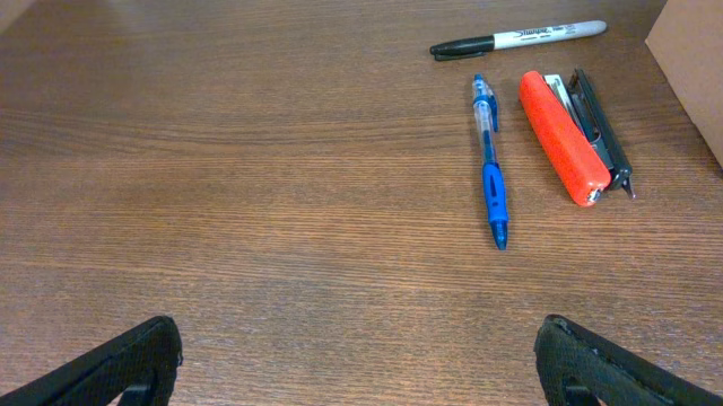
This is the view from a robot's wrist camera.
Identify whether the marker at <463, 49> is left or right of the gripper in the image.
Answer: right
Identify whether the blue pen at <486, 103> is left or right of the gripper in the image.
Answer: right
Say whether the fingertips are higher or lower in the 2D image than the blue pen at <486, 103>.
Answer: lower
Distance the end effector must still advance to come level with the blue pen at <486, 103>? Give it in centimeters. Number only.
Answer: 19.4
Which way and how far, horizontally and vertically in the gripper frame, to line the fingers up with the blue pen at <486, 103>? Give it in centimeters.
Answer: right by 8.8, up by 2.2
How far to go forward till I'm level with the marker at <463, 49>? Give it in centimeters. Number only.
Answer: 25.2
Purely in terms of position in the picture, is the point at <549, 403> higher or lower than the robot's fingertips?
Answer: lower
